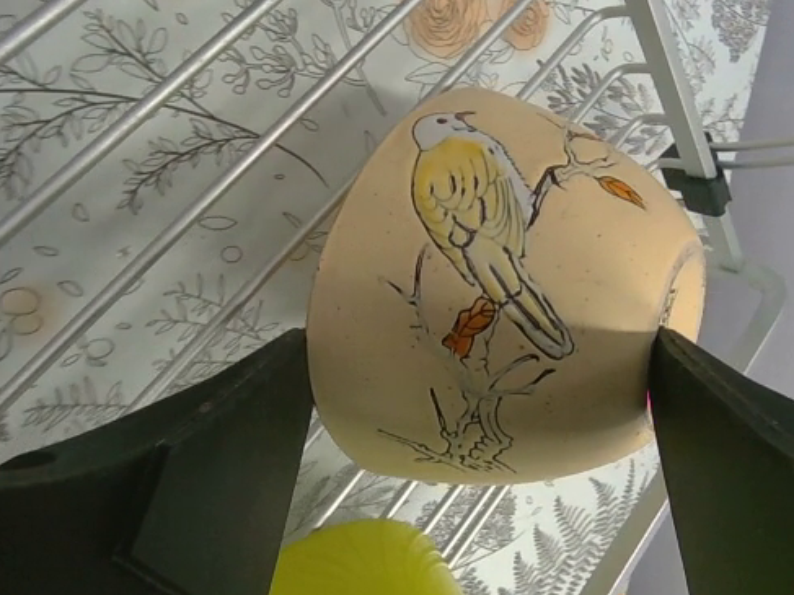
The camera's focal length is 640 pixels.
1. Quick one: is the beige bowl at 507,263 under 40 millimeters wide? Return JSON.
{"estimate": false}
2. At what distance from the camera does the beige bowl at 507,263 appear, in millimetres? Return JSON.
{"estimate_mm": 130}
